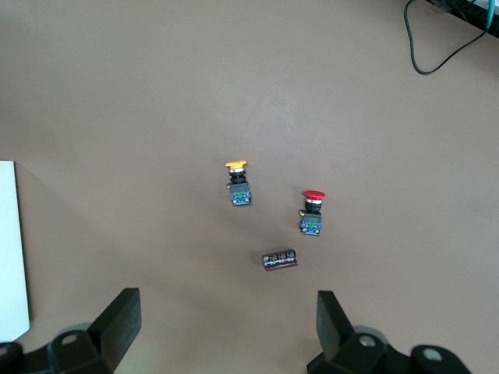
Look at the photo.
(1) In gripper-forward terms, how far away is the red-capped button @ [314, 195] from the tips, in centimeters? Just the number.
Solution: 38.4
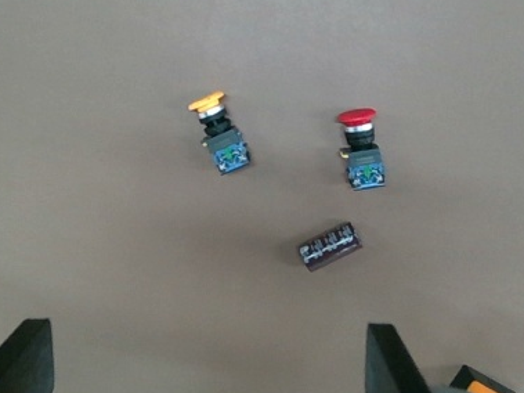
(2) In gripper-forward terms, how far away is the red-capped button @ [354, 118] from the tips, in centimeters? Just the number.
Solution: 37.7
